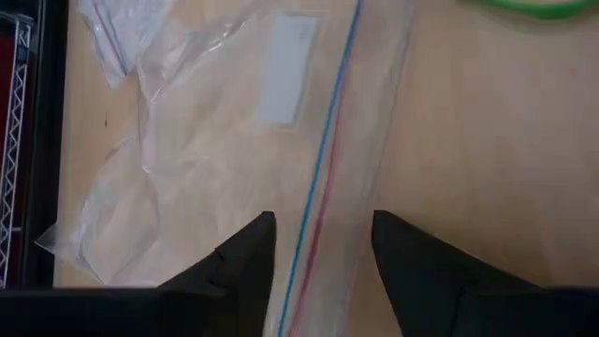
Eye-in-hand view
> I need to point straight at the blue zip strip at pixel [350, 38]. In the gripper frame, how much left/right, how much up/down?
1.0 cm right, then 6.4 cm up
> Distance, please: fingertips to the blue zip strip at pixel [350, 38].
7.5 cm
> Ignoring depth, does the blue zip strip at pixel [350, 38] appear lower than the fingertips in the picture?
no
